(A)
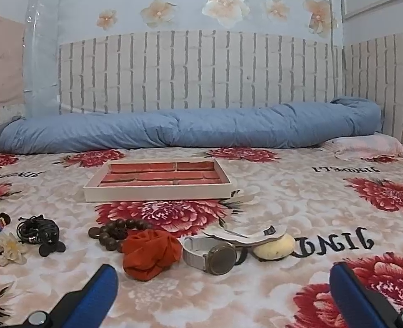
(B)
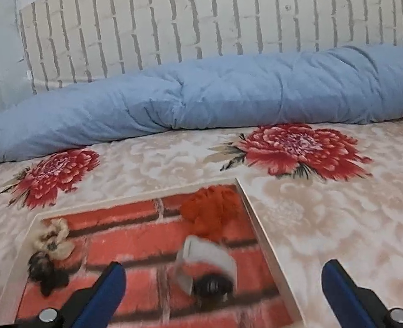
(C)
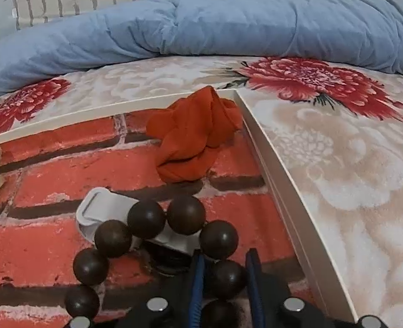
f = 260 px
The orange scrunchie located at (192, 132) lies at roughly 16.7 centimetres from the camera.
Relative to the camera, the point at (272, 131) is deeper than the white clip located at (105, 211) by 10.5 centimetres.
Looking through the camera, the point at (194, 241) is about 12.2 centimetres away.
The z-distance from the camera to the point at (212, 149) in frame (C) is 19.0 centimetres.
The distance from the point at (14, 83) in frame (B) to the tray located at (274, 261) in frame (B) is 137.7 centimetres.
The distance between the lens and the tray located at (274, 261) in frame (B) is 23.8 centimetres.
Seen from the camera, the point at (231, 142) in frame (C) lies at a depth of 22.7 centimetres.
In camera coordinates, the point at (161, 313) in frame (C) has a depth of 6.8 centimetres.
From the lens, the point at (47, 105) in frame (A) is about 141.8 centimetres away.
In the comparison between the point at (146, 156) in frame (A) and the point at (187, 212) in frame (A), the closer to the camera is the point at (187, 212) in frame (A).
